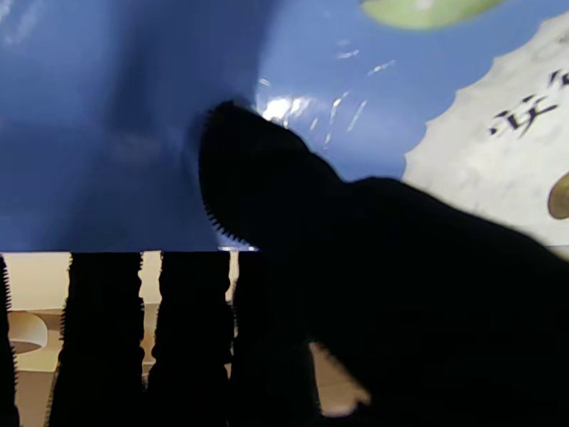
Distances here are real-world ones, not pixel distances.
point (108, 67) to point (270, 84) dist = 37 millimetres
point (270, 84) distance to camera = 91 millimetres
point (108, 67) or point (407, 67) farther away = point (407, 67)
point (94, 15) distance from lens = 67 millimetres
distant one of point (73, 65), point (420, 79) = point (420, 79)
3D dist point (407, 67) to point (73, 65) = 75 millimetres
